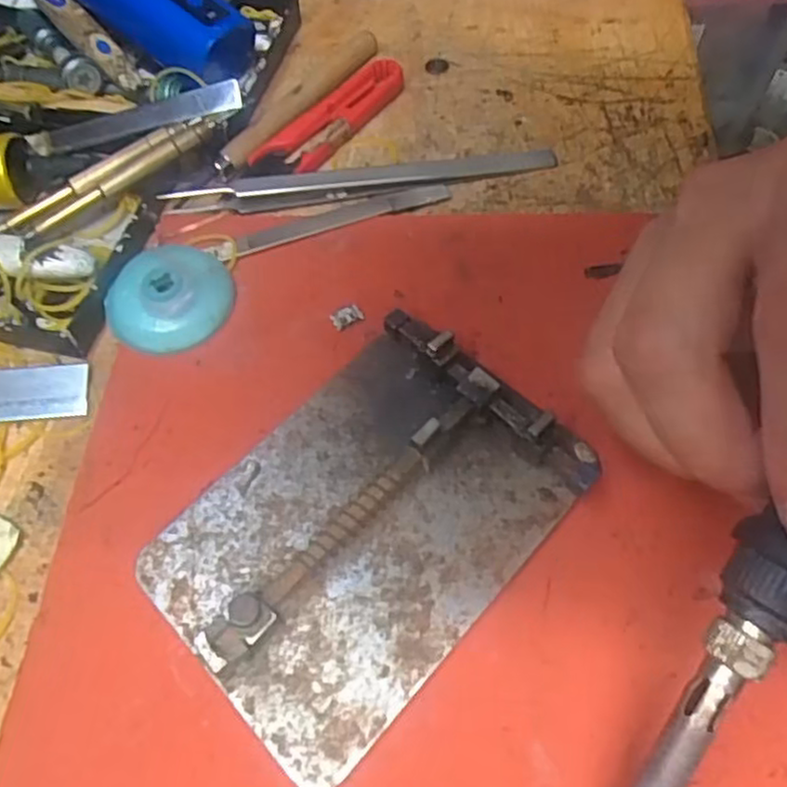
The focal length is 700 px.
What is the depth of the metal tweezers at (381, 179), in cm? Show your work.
Opposite edges: (168, 205), (557, 159)
True size parallel to the image plane ≈ 15.5 cm
Apparent size = √((557 − 168)² + (205 − 159)²) = 392 px
Distance from the camera = focal length × true size ÷ apparent size = 700 × 15.5 ÷ 392 = 27.7 cm
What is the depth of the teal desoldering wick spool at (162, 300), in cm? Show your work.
Opposite edges: (104, 300), (235, 299)
True size parallel to the image plane ≈ 4.7 cm
Apparent size = √((235 − 104)² + (300 − 299)²) = 131 px
Distance from the camera = focal length × true size ÷ apparent size = 700 × 4.7 ÷ 131 = 25.1 cm
